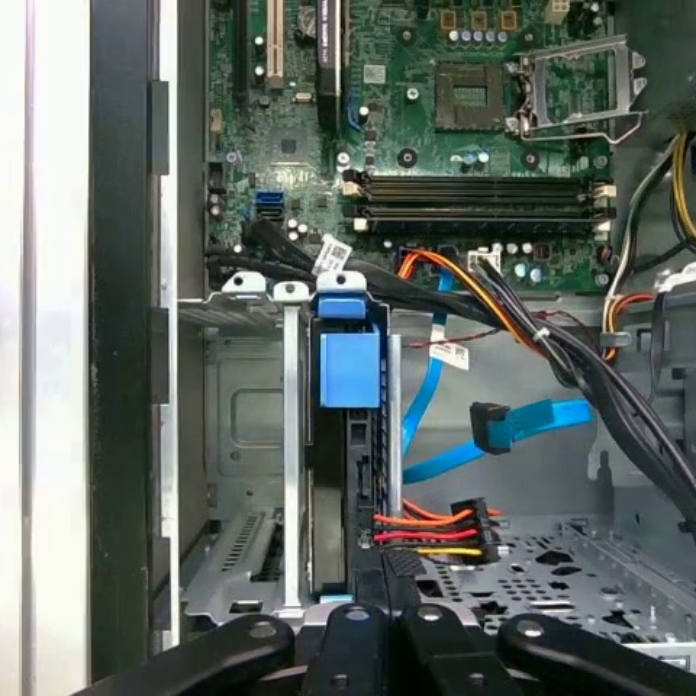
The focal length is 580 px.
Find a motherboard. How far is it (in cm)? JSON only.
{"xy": [367, 116], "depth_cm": 34.2}
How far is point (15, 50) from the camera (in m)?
0.364
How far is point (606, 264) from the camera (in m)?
0.344
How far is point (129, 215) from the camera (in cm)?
18.7
